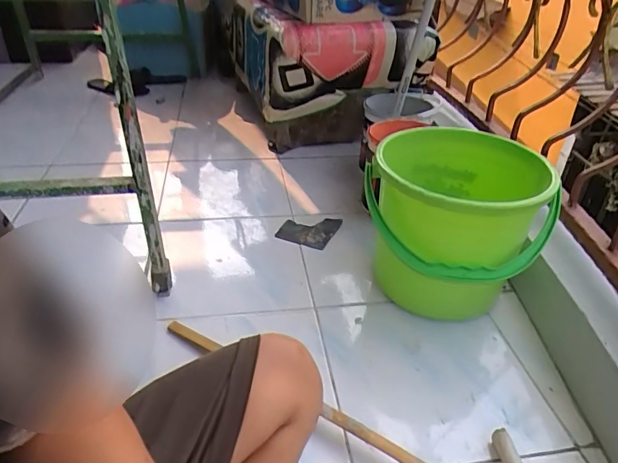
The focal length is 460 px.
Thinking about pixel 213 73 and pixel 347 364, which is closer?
pixel 347 364

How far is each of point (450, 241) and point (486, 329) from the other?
0.17m

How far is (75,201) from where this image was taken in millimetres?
1085

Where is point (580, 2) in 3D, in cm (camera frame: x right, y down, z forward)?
(60.2, -50.9, 101.0)

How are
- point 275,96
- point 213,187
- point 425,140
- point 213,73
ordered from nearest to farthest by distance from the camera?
point 425,140 → point 213,187 → point 275,96 → point 213,73

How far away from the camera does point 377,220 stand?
0.73 meters

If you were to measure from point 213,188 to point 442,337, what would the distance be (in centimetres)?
67.9

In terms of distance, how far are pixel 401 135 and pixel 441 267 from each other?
0.998 ft

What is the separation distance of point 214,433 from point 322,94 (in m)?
1.15

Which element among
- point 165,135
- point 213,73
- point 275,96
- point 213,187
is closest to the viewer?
point 213,187

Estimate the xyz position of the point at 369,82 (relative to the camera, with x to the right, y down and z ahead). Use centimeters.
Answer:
(20.0, -49.6, 151.4)

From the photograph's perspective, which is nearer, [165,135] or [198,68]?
[165,135]

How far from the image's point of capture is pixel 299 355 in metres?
0.51

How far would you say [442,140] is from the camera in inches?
33.41

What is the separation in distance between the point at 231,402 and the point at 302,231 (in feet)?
1.84

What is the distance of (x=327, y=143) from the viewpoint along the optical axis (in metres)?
1.50

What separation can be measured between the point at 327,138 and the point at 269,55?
375mm

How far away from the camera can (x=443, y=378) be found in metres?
0.69

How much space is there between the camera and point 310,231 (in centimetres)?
100.0

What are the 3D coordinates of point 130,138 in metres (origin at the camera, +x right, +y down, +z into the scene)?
(-0.293, -0.153, 0.746)

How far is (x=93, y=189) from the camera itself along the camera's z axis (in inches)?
30.06

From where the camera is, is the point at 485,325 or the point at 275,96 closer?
the point at 485,325

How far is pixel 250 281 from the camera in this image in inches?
34.14
